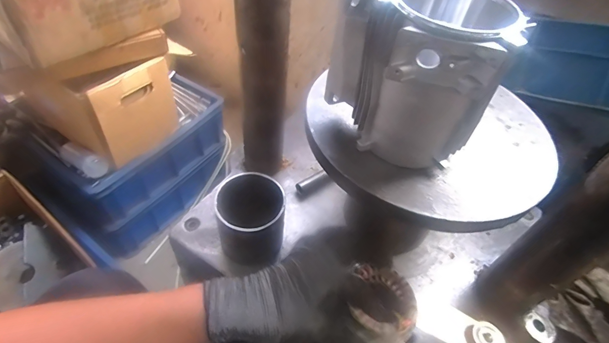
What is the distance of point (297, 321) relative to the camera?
320mm

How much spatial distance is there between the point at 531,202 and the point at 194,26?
119.9 cm

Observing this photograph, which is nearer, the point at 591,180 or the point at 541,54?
the point at 591,180

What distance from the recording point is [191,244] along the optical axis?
1.563 feet

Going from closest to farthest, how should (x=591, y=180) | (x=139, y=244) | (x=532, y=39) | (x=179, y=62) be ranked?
(x=591, y=180), (x=532, y=39), (x=139, y=244), (x=179, y=62)

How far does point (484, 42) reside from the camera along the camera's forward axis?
22.6 centimetres

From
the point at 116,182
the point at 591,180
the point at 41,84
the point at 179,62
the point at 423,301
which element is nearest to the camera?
the point at 591,180

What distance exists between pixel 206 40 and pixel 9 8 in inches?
32.78

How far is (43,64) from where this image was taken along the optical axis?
528 mm

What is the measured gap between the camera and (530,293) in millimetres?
405

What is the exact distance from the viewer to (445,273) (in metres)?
0.48

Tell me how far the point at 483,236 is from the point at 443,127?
30.6 centimetres

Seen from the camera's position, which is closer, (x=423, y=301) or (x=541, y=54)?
(x=423, y=301)

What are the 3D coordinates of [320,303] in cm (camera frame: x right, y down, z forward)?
(1.5, 12.3, 33.1)

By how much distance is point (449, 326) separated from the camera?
0.44 metres

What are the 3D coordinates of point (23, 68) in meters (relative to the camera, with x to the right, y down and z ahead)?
(-0.429, -0.158, 0.522)

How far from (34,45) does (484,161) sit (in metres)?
0.62

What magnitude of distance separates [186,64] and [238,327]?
1146 mm

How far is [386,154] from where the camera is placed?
1.086 ft

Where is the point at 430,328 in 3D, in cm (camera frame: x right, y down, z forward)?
(15.4, 19.1, 43.1)

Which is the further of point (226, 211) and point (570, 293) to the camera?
point (570, 293)

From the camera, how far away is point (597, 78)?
0.49m

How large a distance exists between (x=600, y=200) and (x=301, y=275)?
270mm
